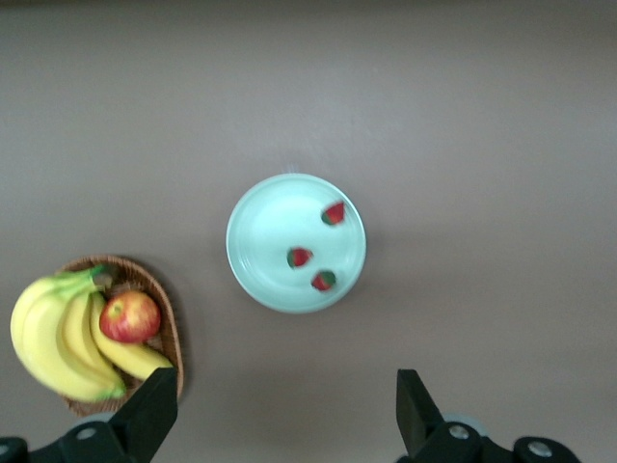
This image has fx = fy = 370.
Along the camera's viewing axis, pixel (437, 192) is 54 cm out.
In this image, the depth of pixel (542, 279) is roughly 55 cm.
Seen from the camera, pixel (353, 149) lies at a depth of 53 cm.
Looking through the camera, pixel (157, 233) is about 56 cm away.
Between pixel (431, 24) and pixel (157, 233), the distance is 49 cm.
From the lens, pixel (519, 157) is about 53 cm away.
